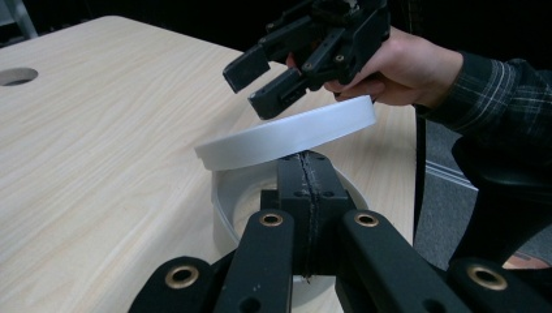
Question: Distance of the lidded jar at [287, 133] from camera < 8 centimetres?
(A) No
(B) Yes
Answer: A

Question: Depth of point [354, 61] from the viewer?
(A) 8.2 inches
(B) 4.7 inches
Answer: A

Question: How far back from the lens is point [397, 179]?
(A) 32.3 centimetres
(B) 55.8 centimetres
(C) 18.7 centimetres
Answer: A

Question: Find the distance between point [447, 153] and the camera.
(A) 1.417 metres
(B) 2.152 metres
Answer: A

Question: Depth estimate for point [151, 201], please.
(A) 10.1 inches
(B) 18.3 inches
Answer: A

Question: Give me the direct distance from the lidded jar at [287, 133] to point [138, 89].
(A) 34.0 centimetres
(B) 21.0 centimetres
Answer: A

